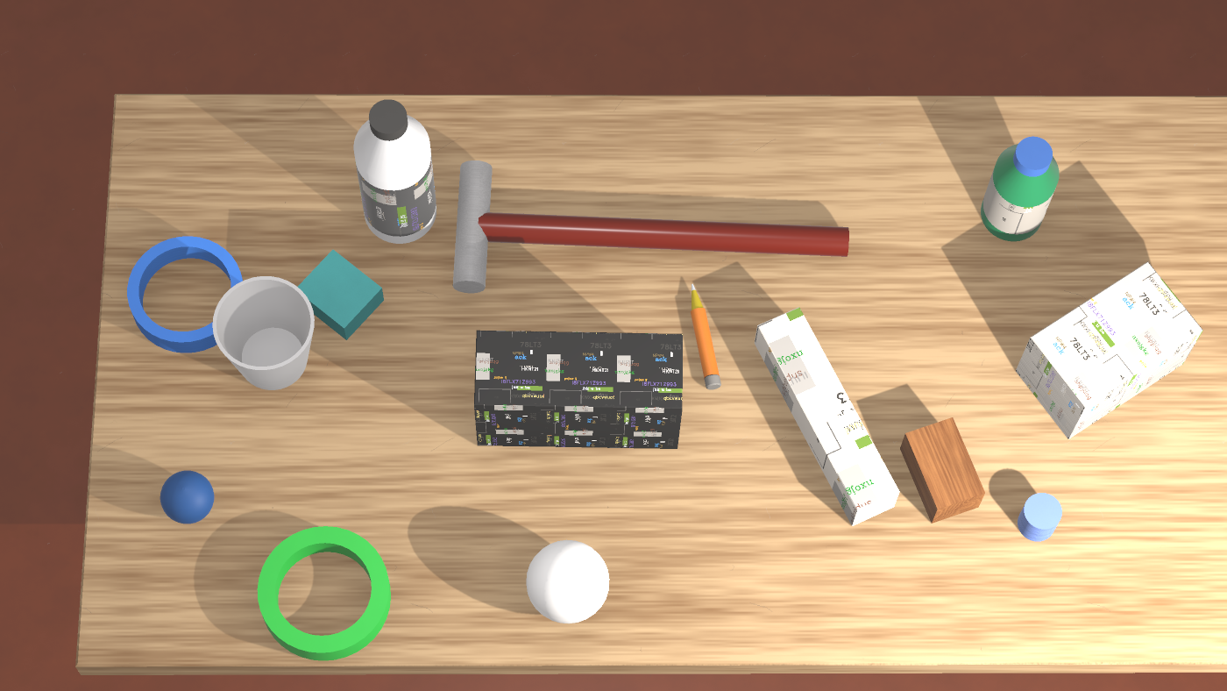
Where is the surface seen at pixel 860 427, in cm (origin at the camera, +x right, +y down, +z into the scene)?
(19.9, 6.6, 216.0)

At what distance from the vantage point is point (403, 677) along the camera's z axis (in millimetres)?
2754

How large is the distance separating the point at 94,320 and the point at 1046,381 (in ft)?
3.809

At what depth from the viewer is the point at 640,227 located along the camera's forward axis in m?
2.239

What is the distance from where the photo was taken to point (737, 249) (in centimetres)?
224.4

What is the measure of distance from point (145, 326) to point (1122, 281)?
79.7cm

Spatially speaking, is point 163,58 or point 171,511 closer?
point 171,511

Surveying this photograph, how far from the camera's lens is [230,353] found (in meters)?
2.162

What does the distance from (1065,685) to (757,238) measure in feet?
2.516

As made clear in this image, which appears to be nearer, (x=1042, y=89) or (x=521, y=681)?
(x=521, y=681)

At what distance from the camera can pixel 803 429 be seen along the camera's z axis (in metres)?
2.192

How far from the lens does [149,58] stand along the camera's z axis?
301.0 centimetres

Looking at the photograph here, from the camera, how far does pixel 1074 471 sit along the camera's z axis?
219.4 cm

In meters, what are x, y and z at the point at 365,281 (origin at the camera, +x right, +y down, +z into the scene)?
(-0.204, -0.052, 2.215)

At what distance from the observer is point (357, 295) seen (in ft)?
7.251

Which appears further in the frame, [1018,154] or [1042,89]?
[1042,89]

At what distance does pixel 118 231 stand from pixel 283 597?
35.2cm

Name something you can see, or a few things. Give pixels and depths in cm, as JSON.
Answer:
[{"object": "bottle", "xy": [395, 174], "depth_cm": 213.8}, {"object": "block", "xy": [942, 470], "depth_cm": 215.2}]
